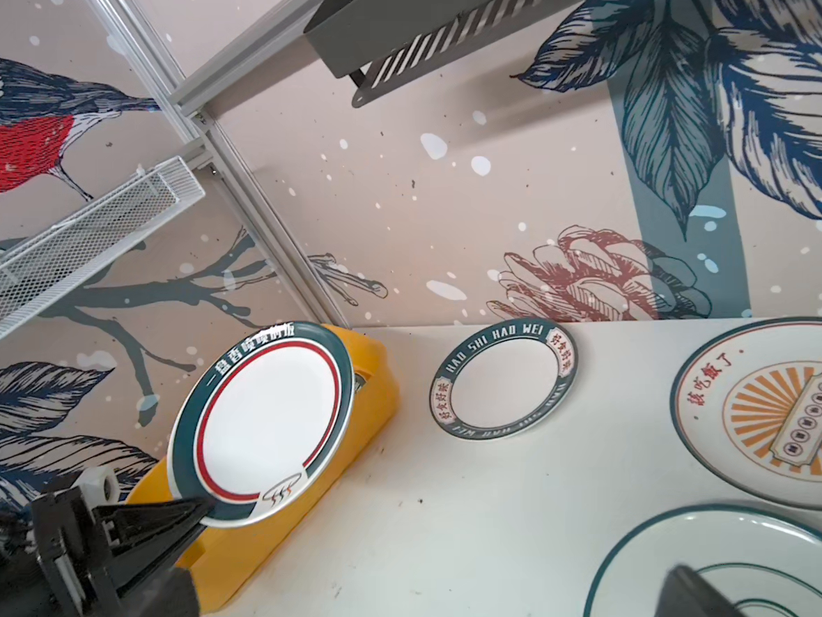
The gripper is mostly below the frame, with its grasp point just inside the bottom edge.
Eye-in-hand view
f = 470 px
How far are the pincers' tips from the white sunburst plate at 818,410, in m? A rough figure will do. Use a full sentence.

The straight-line distance between the gripper tips and the white sunburst plate at 818,410 is 0.40 m.

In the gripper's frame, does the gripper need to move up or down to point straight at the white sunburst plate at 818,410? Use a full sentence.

In the end effector's frame, the vertical direction toward the white sunburst plate at 818,410 is down.

